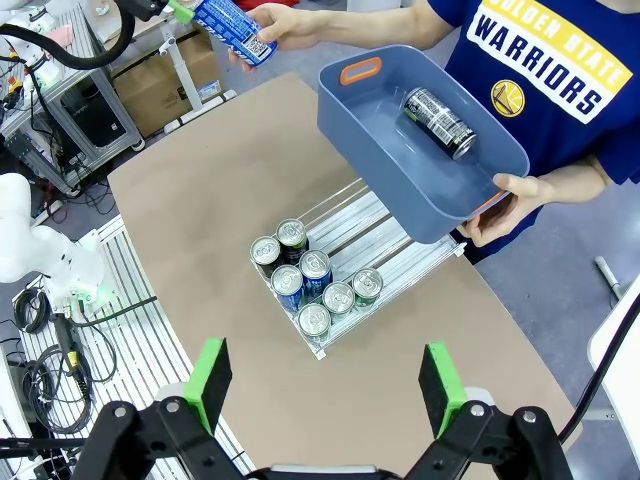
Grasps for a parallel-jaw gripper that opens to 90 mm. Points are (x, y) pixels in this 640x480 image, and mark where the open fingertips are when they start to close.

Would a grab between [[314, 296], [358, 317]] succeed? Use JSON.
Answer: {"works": true}

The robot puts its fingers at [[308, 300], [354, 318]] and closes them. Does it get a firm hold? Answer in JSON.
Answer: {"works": true}

